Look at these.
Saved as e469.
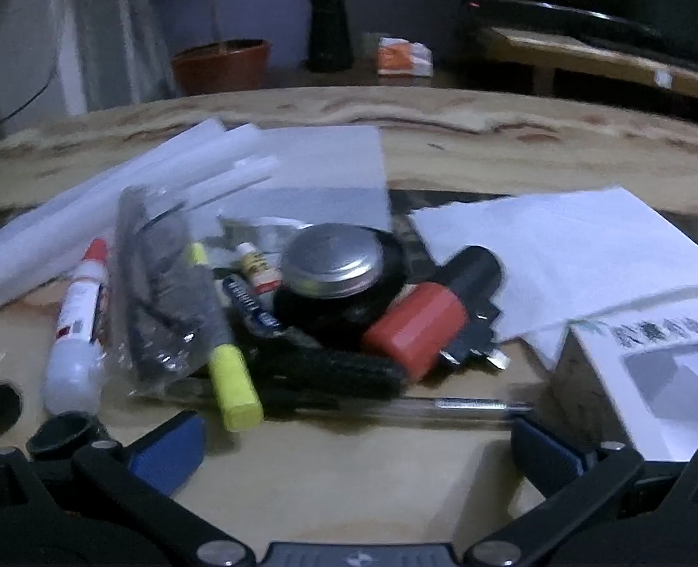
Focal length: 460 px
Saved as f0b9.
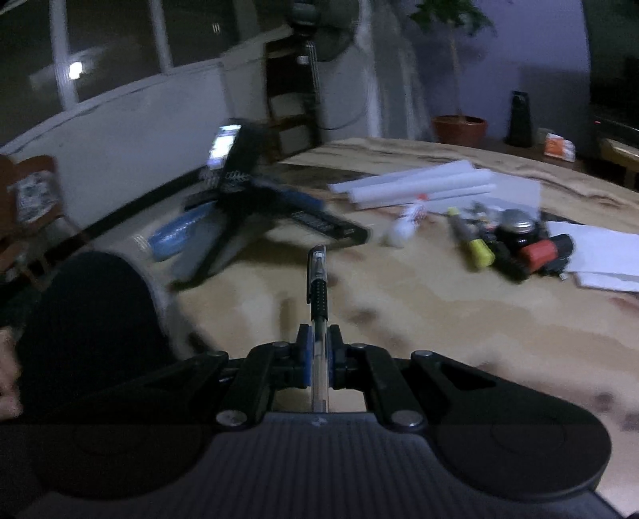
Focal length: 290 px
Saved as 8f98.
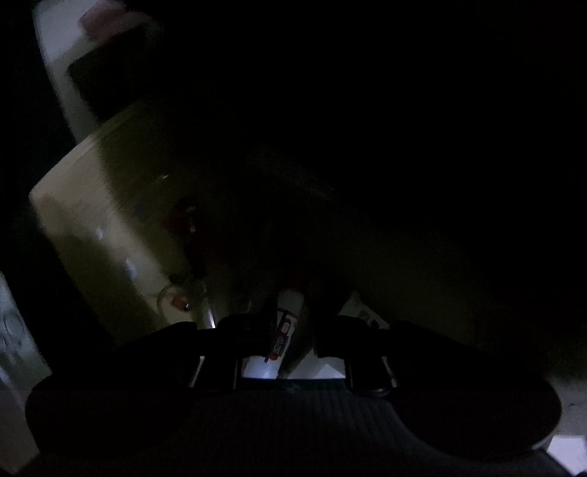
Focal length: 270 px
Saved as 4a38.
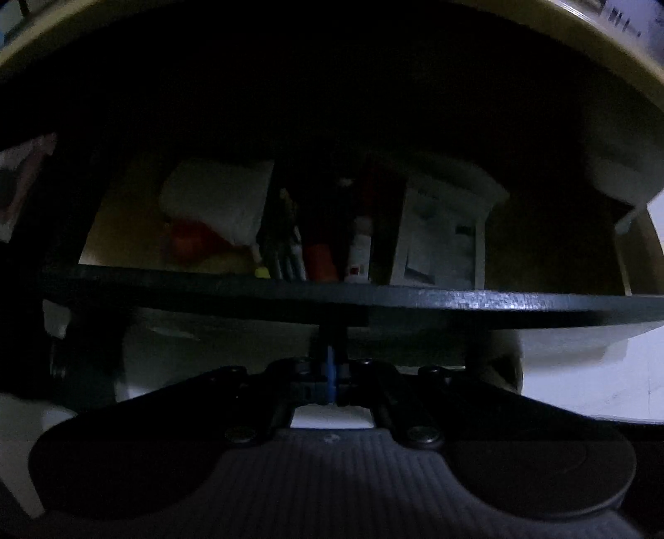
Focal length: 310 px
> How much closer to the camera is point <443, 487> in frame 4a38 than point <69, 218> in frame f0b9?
162.0 cm
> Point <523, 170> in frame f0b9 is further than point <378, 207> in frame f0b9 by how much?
Approximately 6.3 cm
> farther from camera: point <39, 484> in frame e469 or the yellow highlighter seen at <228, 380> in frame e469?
The yellow highlighter seen at <228, 380> in frame e469
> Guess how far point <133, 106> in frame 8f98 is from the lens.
Approximately 15.4 cm
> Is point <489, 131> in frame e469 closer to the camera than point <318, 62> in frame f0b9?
Yes
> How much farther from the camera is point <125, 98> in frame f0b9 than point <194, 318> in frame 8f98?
149.6 cm
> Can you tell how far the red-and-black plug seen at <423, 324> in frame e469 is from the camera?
Approximately 17.0 cm
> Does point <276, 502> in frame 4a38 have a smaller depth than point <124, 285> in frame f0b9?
Yes
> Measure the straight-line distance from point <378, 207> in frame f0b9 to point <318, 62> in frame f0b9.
Approximately 121.8 cm
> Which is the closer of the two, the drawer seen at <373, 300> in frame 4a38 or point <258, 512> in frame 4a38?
Point <258, 512> in frame 4a38
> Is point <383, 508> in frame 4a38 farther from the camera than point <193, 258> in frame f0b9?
No
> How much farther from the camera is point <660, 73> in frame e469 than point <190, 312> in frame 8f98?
68.2 cm
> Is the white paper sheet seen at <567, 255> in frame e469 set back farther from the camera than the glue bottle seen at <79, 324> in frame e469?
Yes
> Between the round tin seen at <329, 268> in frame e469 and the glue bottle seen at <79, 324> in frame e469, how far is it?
Approximately 11.0 cm
